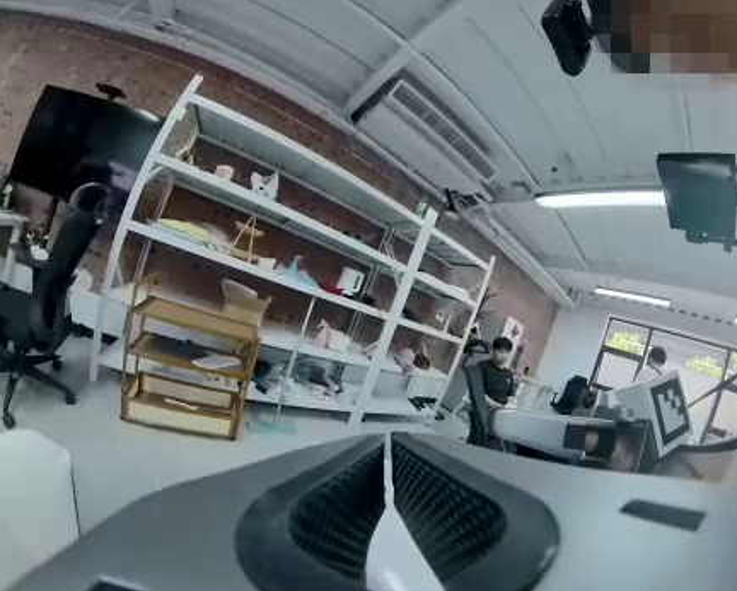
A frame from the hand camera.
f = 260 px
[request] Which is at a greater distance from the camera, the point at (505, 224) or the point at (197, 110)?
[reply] the point at (505, 224)
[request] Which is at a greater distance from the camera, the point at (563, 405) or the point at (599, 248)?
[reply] the point at (563, 405)
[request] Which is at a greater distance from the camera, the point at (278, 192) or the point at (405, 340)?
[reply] the point at (405, 340)
